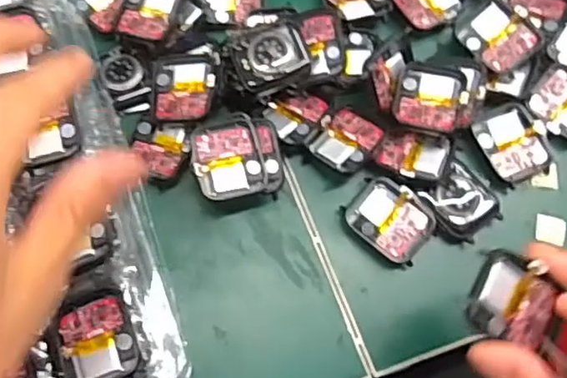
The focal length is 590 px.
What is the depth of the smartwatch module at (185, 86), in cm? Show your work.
Edges: (185, 56), (185, 123)
Actual size: about 3.9 cm
Apparent size = 123 - 56 = 67 px
Distance from the camera = focal length * actual size / apparent size = 590 * 3.9 / 67 = 34.3 cm
